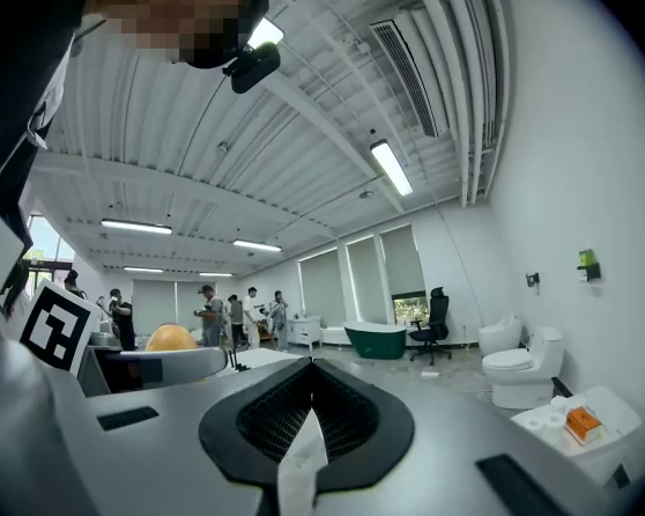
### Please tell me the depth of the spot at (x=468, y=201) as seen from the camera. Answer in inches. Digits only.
103.6

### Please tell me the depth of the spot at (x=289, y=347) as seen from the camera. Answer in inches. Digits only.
164.5

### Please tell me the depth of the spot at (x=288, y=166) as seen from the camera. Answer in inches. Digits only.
81.7

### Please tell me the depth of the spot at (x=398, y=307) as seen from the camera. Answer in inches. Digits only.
135.0

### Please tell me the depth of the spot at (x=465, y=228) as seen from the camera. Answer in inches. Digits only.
106.0

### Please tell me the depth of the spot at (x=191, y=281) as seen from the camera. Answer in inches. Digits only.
210.2

